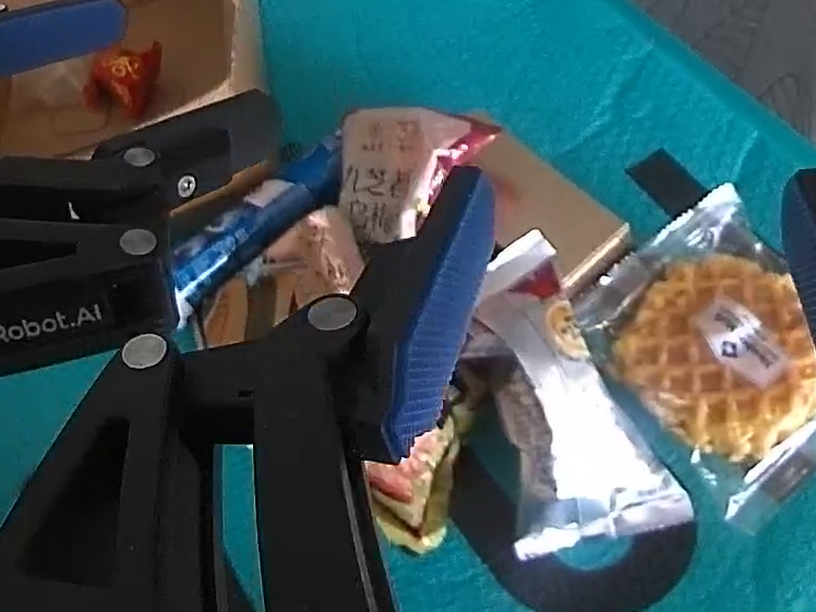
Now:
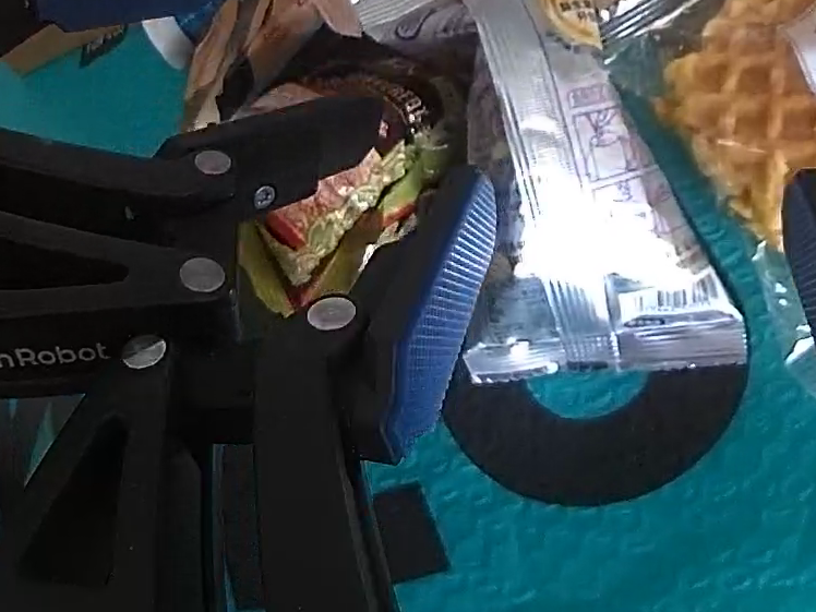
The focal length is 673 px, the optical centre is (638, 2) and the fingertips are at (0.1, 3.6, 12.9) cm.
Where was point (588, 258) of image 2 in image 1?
[599, 481]
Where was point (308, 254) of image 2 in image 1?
[417, 506]
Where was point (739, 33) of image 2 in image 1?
[663, 322]
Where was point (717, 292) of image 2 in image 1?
[672, 483]
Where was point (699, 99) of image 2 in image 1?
[644, 369]
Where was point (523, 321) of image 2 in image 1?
[556, 520]
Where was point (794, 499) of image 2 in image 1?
[743, 592]
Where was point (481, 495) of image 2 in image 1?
out of view
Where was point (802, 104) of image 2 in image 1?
[711, 368]
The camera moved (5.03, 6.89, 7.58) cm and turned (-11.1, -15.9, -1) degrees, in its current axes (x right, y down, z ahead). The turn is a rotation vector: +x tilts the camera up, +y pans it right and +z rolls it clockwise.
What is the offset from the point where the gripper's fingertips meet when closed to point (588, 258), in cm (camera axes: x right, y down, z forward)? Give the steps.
Same point in image 1: (599, 481)
Lens distortion: significant, but it mostly cancels in the depth
Without the rotation = (599, 481) rotated by (11.1, 15.9, 1) degrees = (776, 314)
Shift in x = 776 - 588 = 188 px
Pixels from centre = 776 - 638 = 138 px
Depth = (focal length * move right - pixels from centre * move ahead) / shift = (673 * 5.03 - 138 * 7.58) / 188 = (3385.19 - 1046.04) / 188 = 2339.15 / 188 = 12.4 cm
Right of the camera ~ -1.0 cm
Down from the camera ~ 5.0 cm
Offset = (right, down, depth) - fingertips = (-1.0, 5.0, 12.4) - (0.1, 3.6, 12.9) = (-1.1, 1.4, -0.5) cm
Between the fingers? maybe
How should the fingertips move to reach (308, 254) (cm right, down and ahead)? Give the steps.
Same point in image 1: (417, 506)
Lens distortion: too large to triangulate
Estimated depth ~ 12.8 cm
Right of the camera ~ -7.3 cm
Down from the camera ~ 5.6 cm
Offset = (right, down, depth) - fingertips = (-7.3, 5.6, 12.8) - (0.1, 3.6, 12.9) = (-7.4, 2.0, -0.1) cm
Between the fingers? no
